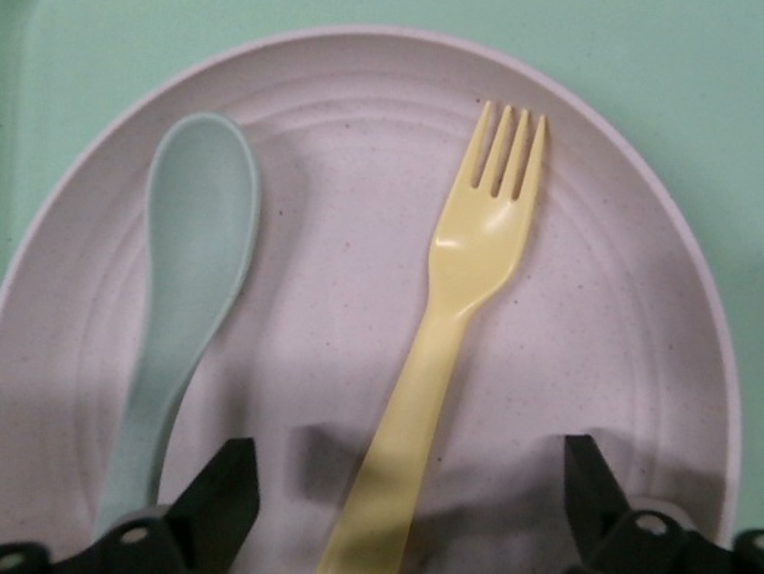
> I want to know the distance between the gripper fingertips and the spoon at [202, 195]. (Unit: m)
0.096 meters
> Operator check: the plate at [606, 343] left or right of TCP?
Right
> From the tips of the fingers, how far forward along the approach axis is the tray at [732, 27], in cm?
1.8 centimeters
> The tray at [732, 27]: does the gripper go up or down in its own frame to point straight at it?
Up
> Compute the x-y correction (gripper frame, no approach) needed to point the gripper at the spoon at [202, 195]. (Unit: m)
0.061 meters left / 0.073 meters up
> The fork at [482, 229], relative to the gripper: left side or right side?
Right
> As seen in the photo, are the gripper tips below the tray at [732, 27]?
Yes
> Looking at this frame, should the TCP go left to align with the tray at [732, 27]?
No
